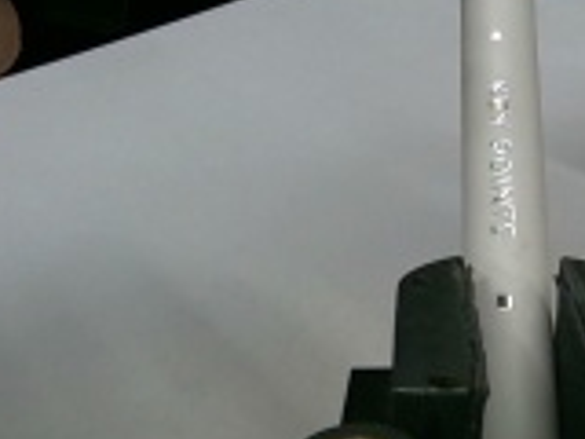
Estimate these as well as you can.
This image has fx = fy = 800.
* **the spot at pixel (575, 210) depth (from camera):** 0.30 m
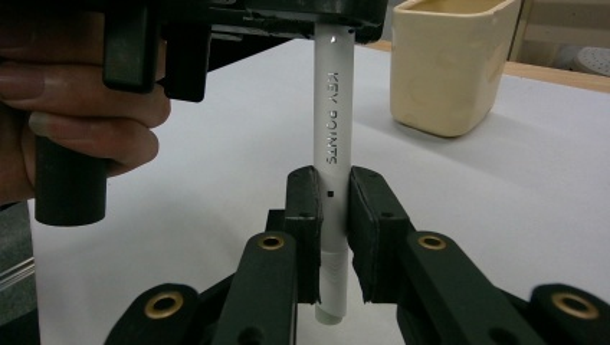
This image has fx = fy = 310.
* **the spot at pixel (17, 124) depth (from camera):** 0.14 m
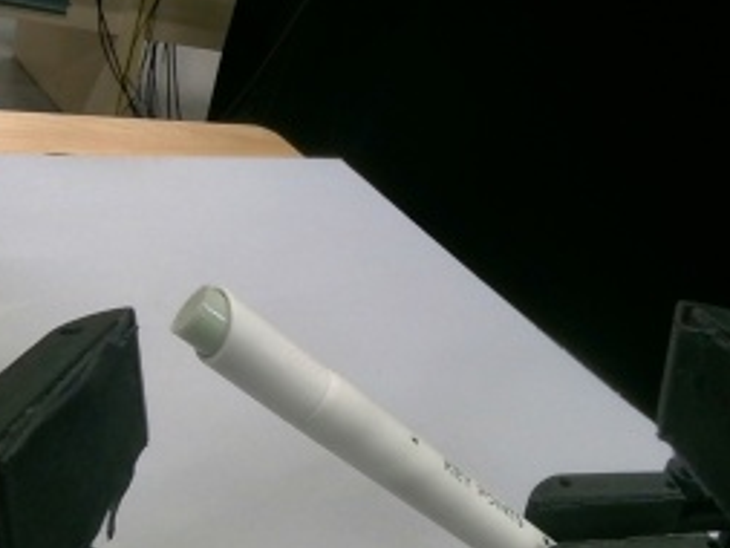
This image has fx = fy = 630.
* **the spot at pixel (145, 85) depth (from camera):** 1.67 m
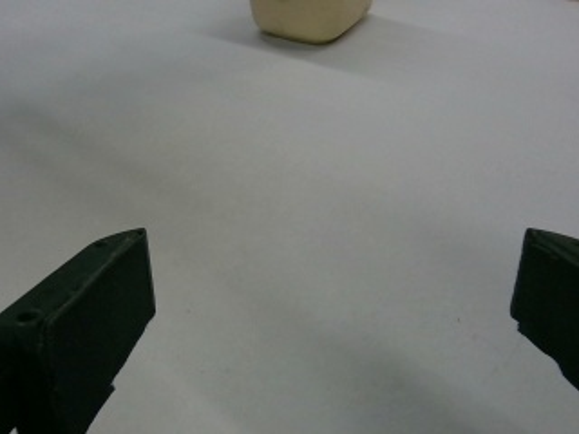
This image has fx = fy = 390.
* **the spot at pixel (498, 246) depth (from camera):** 0.16 m
